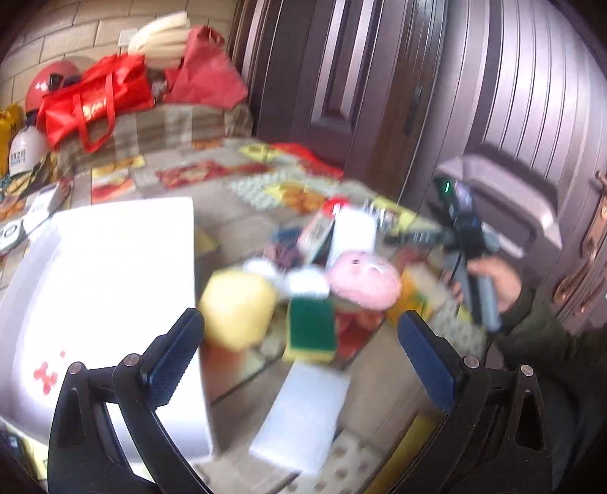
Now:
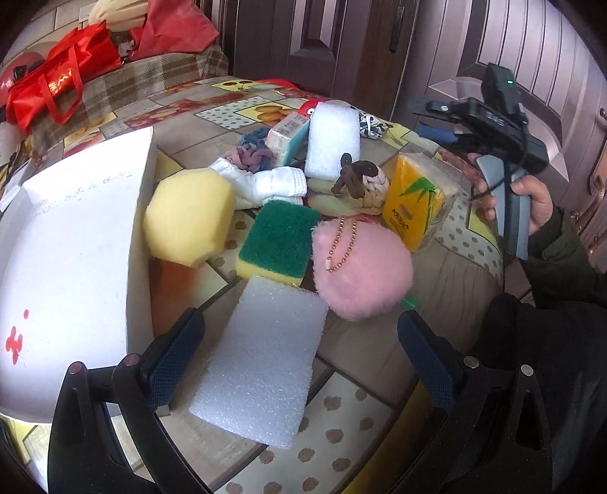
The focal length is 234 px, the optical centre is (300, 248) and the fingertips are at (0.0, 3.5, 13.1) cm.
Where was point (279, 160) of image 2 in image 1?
[307, 259]
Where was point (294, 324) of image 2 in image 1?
[325, 392]
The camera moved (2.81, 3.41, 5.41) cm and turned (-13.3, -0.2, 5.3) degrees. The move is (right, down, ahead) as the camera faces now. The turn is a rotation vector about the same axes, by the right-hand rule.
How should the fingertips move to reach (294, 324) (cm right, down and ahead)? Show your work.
In image 1: (325, 392)
Lens distortion: too large to triangulate
Depth by eye ~ 11.9 cm
Right of the camera = (x - centre x) * depth / focal length = (294 - 300) * 11.9 / 234 = -0.3 cm
Down from the camera = (y - centre y) * depth / focal length = (324 - 248) * 11.9 / 234 = 3.9 cm
Offset = (right, down, depth) - fingertips = (-0.3, 3.9, 11.9) - (0.0, 3.5, 13.1) = (-0.3, 0.4, -1.2) cm
Between the fingers? yes
